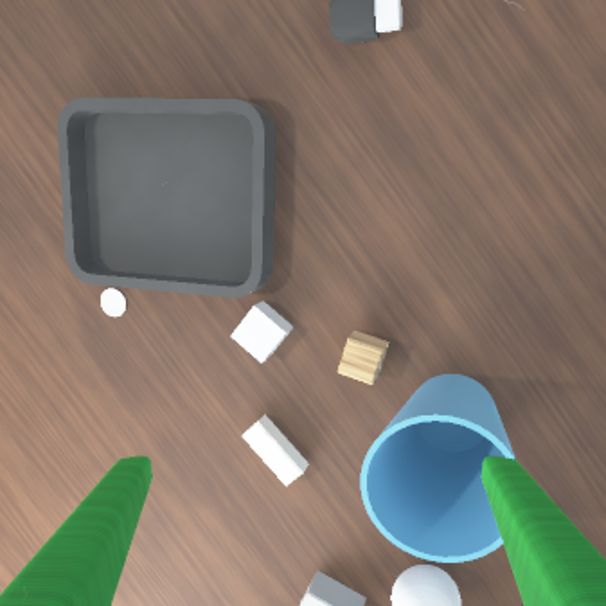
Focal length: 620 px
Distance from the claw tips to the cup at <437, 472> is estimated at 26.8 cm.
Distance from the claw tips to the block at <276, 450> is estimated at 29.8 cm.
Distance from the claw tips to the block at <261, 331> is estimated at 27.8 cm.
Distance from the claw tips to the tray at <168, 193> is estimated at 32.2 cm.
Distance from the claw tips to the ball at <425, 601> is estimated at 30.3 cm.
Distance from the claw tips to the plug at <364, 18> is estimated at 29.0 cm.
